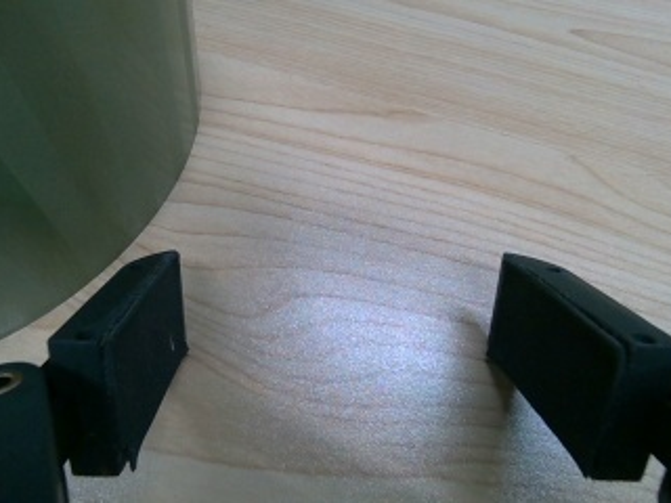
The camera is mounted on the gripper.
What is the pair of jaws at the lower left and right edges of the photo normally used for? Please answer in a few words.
Grasping and holding objects
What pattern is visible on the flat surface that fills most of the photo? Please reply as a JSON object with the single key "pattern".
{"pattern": "wood grain"}
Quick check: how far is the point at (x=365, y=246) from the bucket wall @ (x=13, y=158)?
~7.8 centimeters
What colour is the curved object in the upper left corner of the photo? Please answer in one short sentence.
The curved object is greyish green.
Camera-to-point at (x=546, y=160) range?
Looks like 13.7 centimeters.
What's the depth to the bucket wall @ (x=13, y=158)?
6.9 centimeters or so.
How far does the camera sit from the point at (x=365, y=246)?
I'd say 11.8 centimeters.
